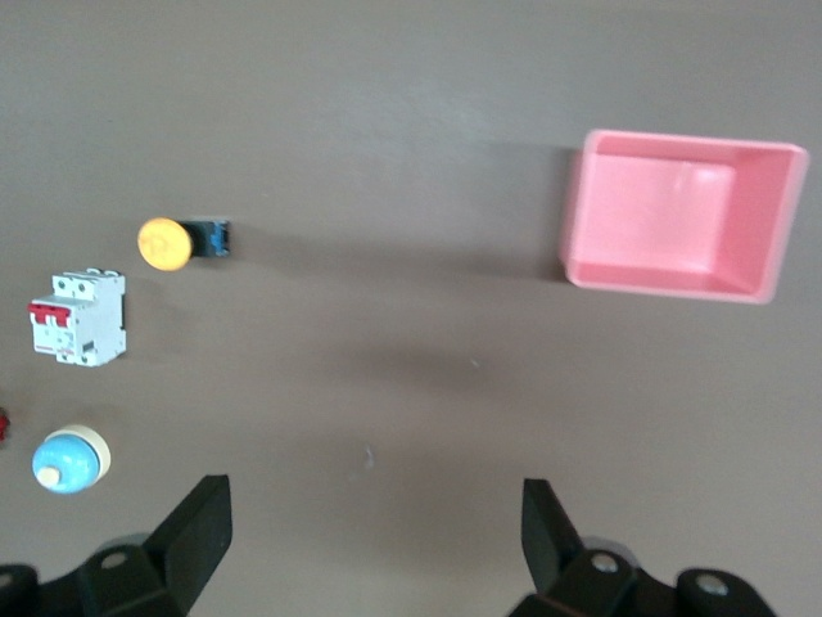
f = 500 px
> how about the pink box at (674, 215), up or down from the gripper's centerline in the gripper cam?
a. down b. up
b.
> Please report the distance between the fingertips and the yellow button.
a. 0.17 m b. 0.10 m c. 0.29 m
c.
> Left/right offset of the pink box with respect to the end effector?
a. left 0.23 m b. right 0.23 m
b.
